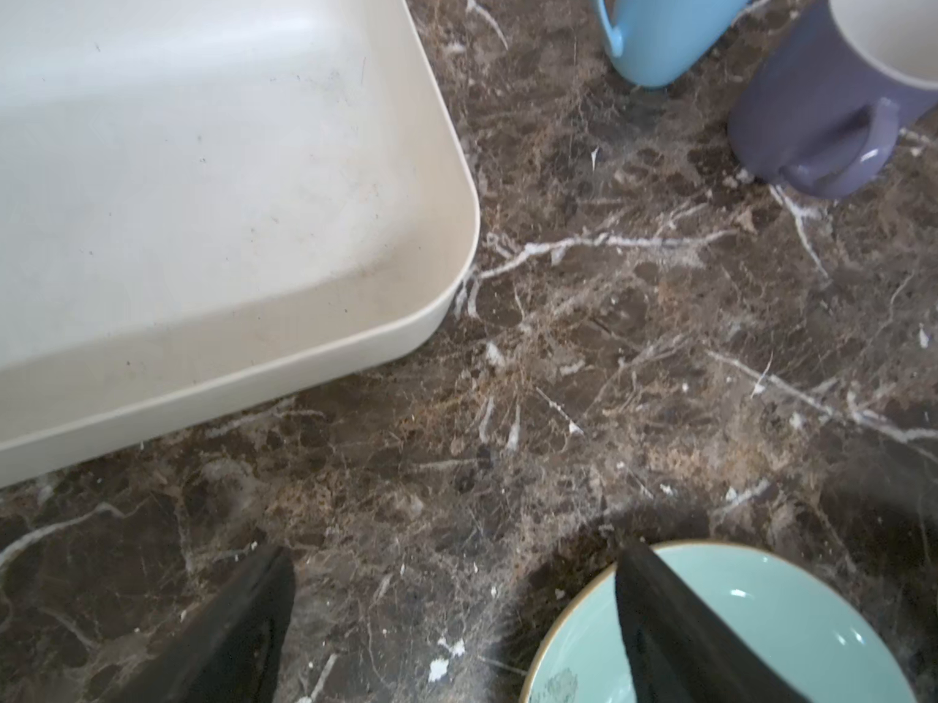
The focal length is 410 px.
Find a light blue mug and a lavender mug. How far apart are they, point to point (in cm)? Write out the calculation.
Light blue mug: at (675, 8), depth ≈ 24.7 cm
Lavender mug: at (887, 43), depth ≈ 25.1 cm
Difference in the image plane ≈ 13.3 cm
Depth difference = 25.1 - 24.7 = 0.4 cm
Straight-line distance = √(difference in the image plane² + depth difference²) = √(13.3² + 0.4²) = 13.3 cm
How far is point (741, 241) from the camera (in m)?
0.275
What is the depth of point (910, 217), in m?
0.291
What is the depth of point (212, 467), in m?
0.211
